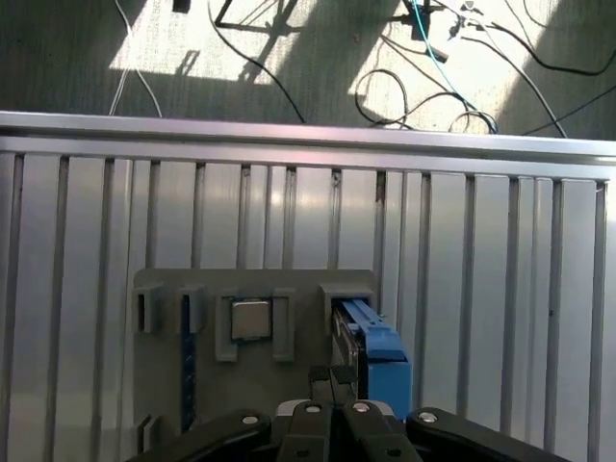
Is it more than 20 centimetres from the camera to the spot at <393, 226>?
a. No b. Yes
b
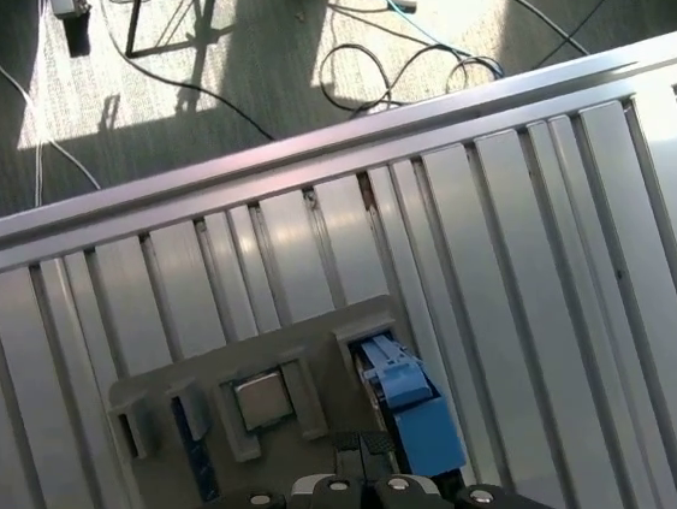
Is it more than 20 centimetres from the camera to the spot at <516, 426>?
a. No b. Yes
b
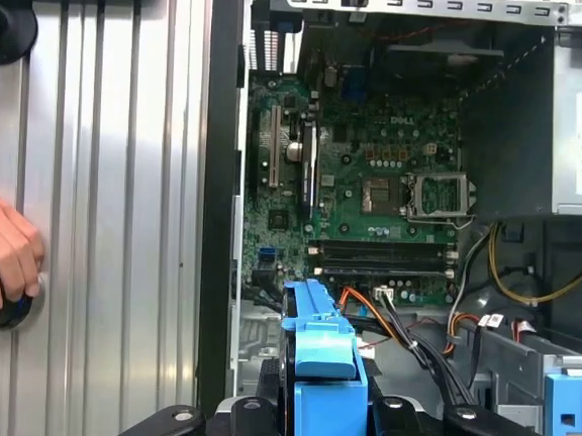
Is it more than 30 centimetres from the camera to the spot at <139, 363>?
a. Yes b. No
a
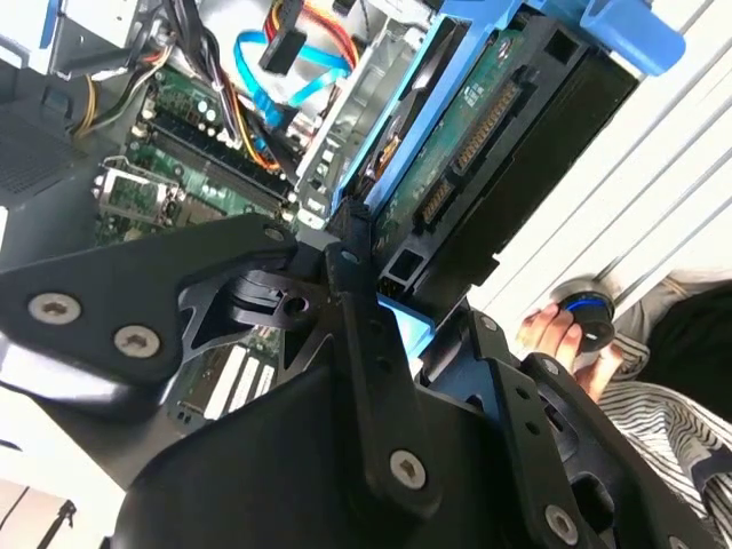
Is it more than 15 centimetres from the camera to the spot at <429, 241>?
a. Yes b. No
b
